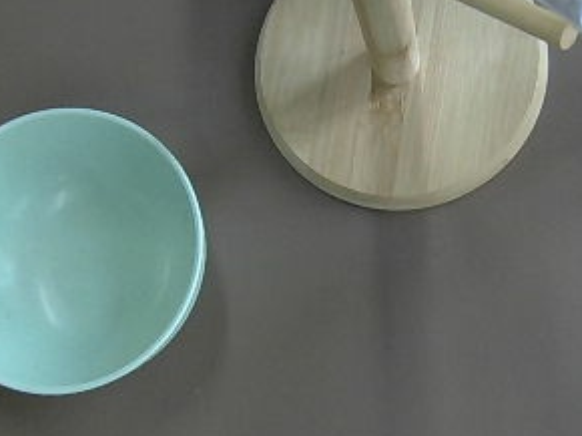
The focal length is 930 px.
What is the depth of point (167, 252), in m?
0.459
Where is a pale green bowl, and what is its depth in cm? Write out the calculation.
Pixel: (65, 234)
Edges: (62, 109), (62, 392)
Span in pixels = 392 - 109 = 283 px
Physical span ~ 13.2 cm
Distance from the camera = focal length * physical span / span in pixels = 930 * 13.2 / 283 = 43.4 cm
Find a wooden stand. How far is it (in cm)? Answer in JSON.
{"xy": [400, 89], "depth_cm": 47.0}
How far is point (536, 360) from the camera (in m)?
0.455
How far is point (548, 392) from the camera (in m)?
0.453
